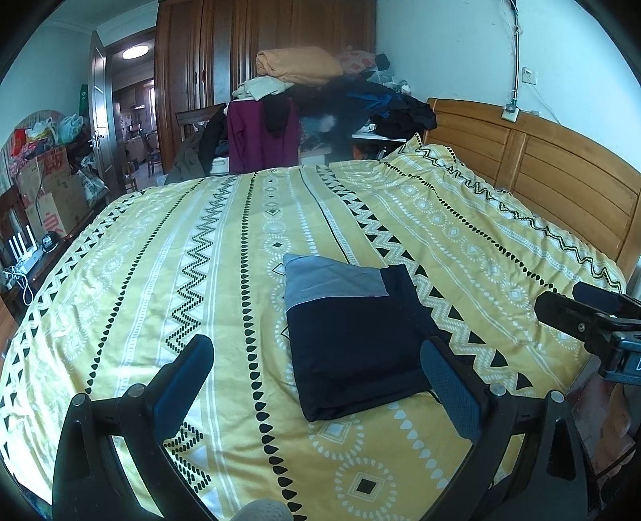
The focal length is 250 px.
camera depth of the point at (291, 305) (mm): 448
can see the duvet cover: yes
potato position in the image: not found
